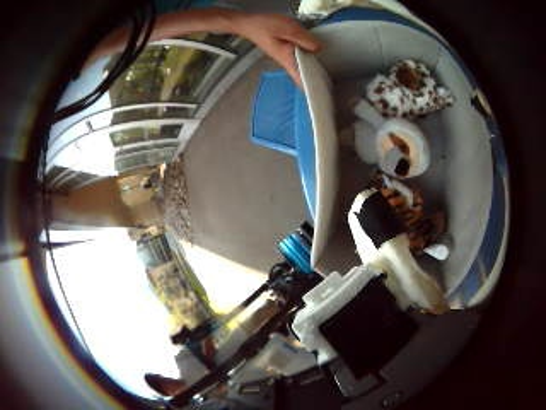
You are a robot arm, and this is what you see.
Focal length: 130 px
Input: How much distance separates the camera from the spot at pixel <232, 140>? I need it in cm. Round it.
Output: 169 centimetres
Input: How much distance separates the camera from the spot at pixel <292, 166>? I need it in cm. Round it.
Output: 122 centimetres
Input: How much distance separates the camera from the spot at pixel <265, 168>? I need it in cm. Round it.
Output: 144 centimetres
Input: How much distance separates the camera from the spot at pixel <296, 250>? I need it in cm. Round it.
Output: 46 centimetres
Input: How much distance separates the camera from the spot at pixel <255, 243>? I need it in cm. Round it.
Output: 195 centimetres
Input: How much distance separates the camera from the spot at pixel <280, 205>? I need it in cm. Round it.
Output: 144 centimetres
